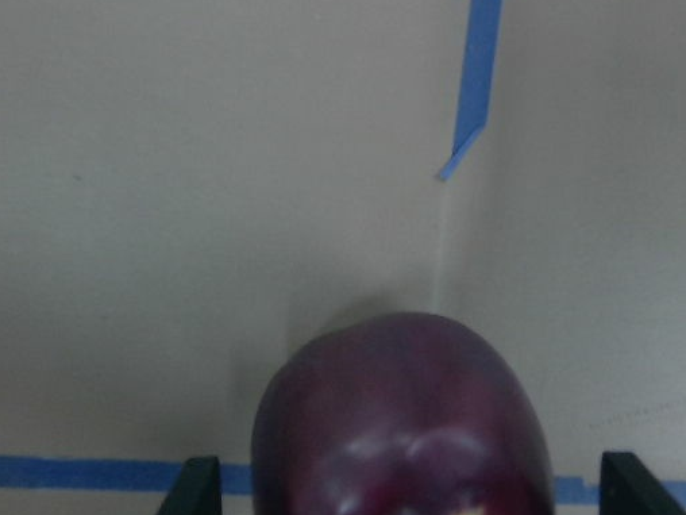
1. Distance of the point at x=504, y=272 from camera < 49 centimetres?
yes
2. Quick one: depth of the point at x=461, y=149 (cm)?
19.4 centimetres
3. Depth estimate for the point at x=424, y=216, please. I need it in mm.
195 millimetres
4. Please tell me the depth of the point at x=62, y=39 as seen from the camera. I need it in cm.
17.8 centimetres
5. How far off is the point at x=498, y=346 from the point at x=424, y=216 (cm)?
4.9 centimetres
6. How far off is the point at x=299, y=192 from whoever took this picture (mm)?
190 millimetres
